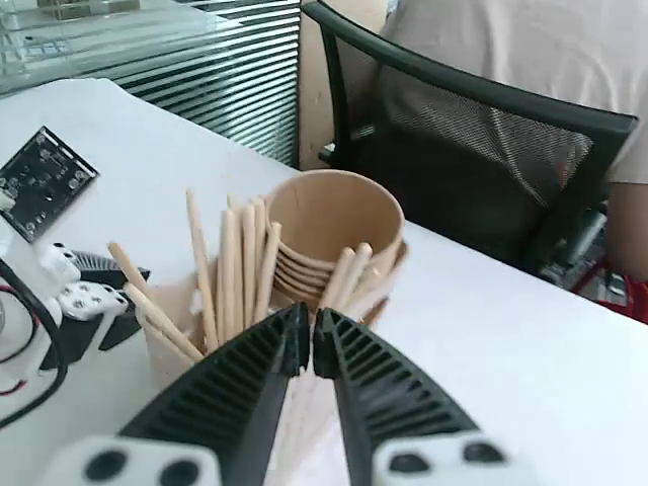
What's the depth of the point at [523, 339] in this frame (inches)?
17.2
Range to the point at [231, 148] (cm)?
64.1
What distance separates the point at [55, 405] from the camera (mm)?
341
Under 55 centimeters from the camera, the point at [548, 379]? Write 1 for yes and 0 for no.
1
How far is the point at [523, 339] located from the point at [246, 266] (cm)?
32.3
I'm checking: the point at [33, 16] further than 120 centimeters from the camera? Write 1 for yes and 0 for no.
0
